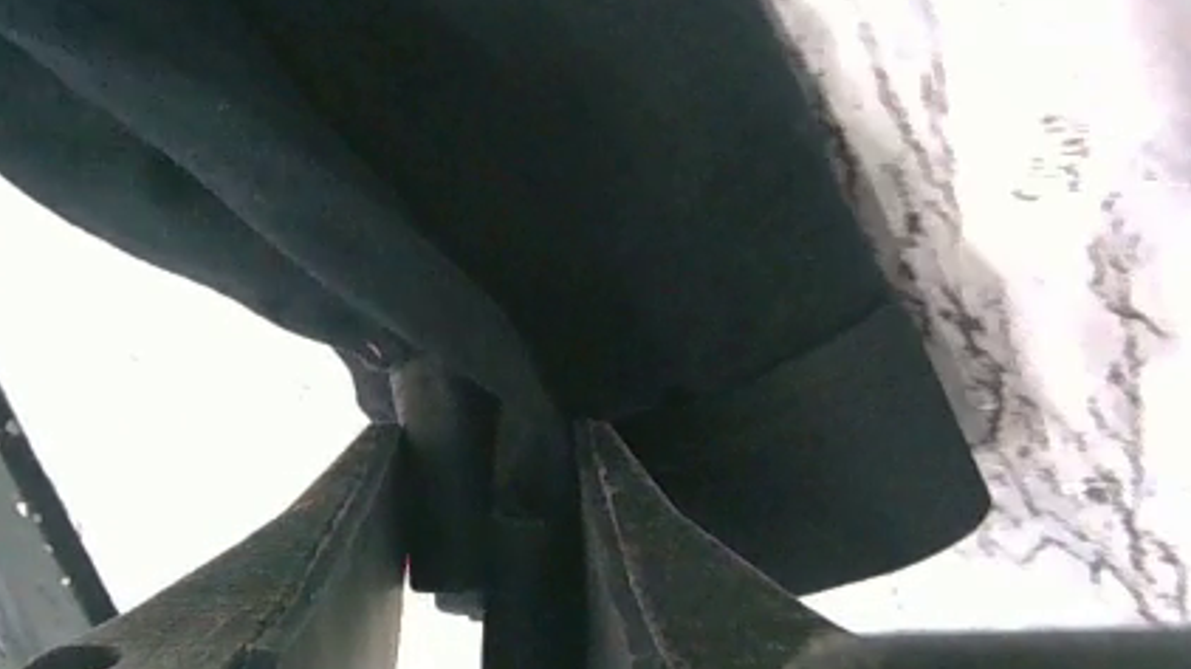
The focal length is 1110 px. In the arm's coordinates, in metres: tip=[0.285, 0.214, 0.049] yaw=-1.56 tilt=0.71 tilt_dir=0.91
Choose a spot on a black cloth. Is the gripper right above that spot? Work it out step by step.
Black cloth: pixel (469, 40)
Where the gripper would land: (487, 445)
Gap right in the picture ≈ -0.016 m
Gap up in the picture ≈ 0.048 m
Picture right, in the arm's axes = (cos(yaw), sin(yaw)) = (cos(-1.56), sin(-1.56)) = (0.011, -1.000)
Picture up, in the arm's axes = (-sin(yaw), cos(yaw)) = (1.000, 0.011)
Move = gap right * picture right + gap up * picture up = -0.016 * (0.011, -1.000) + 0.048 * (1.000, 0.011) = (0.048, 0.017) m
Goal = tip + move = (0.285, 0.214) + (0.048, 0.017) = (0.333, 0.231) m
Distance to move = sqrt(0.048^2 + 0.017^2) = 0.051 m
Lined up (within 0.02 m)? 0.051 >= 0.02, so no
